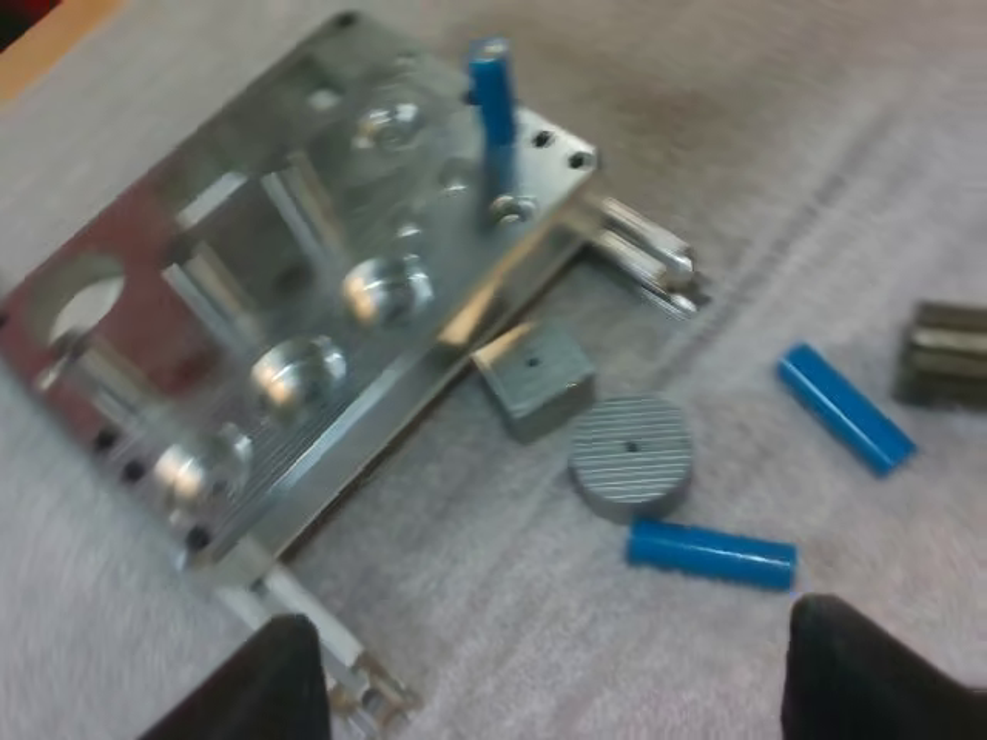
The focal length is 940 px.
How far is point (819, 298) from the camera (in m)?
0.428
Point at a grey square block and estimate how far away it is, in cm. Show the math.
Location: (540, 373)
Opposite edges: (513, 328), (564, 422)
Apparent span = sqrt((564 - 513)^2 + (422 - 328)^2) = 107 px
True span: about 4.7 cm
Distance from the camera = focal length * true span / apparent span = 940 * 4.7 / 107 = 41.3 cm
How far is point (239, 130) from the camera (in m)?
0.465
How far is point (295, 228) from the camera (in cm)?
42.7
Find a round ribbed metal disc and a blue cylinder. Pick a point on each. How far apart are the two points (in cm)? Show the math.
Round ribbed metal disc: pixel (633, 446), depth: about 38.1 cm
Blue cylinder: pixel (697, 551), depth: about 36.8 cm
Offset in the image plane: about 4.7 cm
Depth offset = 38.1 - 36.8 = 1.3 cm
Straight-line distance = sqrt(offset in the image plane^2 + depth offset^2) = sqrt(4.7^2 + 1.3^2) = 4.9 cm
